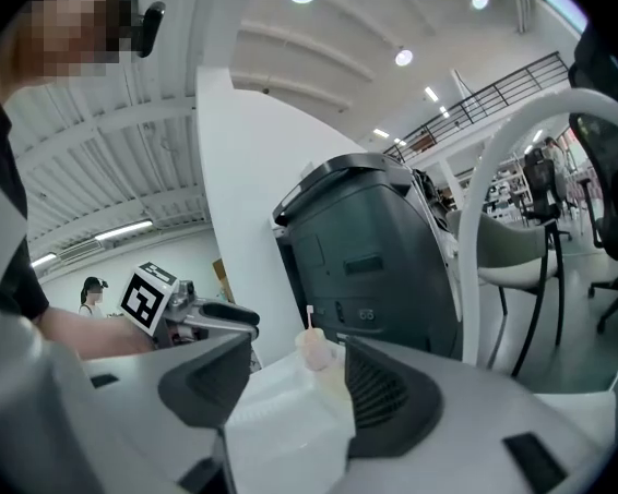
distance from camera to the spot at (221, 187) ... 64.4 centimetres
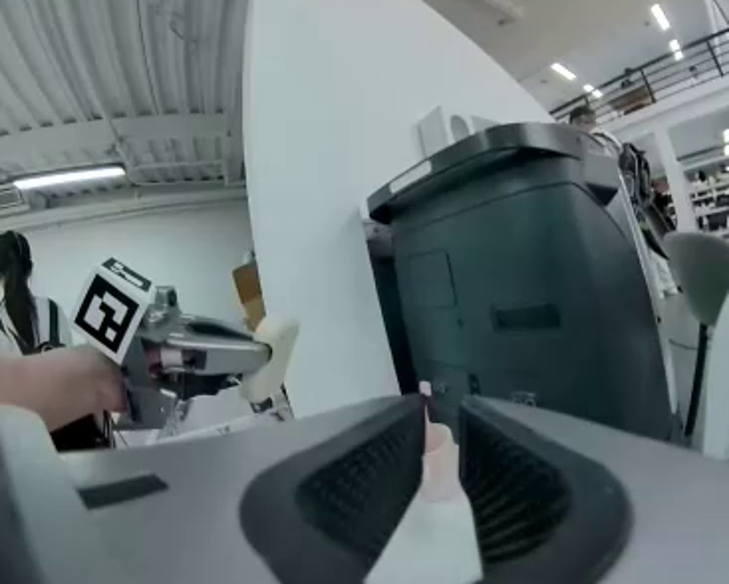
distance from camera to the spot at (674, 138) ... 301.0 centimetres
